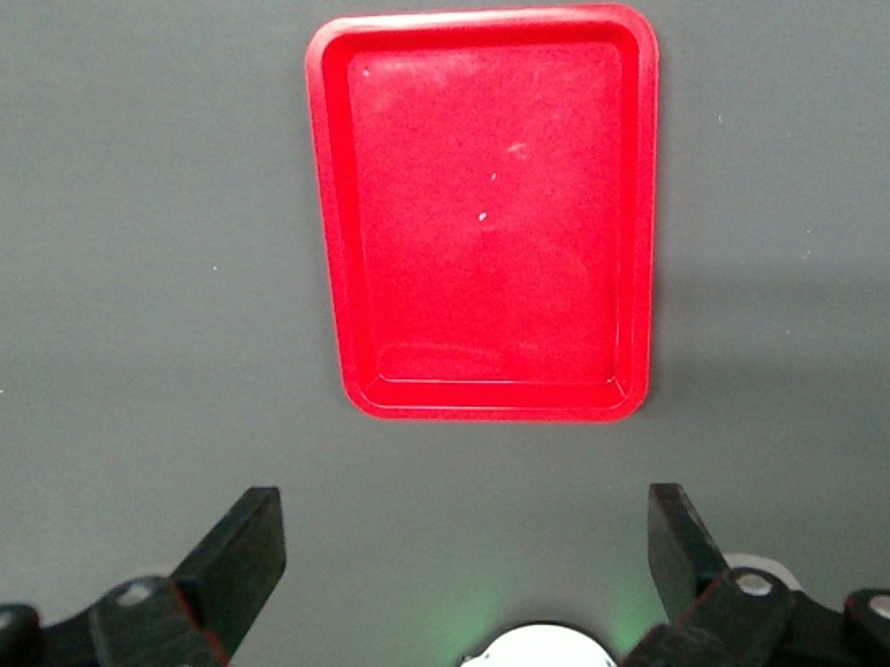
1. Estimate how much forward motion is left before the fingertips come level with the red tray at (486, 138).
Roughly 14.0 inches.
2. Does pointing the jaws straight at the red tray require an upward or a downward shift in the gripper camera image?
That's a move up.
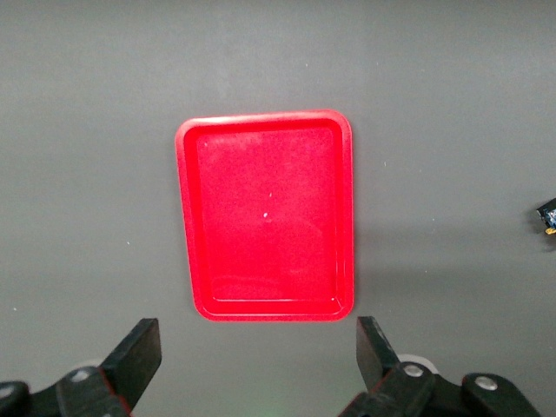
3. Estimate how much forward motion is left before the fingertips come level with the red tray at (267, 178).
Roughly 15.0 inches.
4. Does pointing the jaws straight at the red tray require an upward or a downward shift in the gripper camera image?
That's a move up.
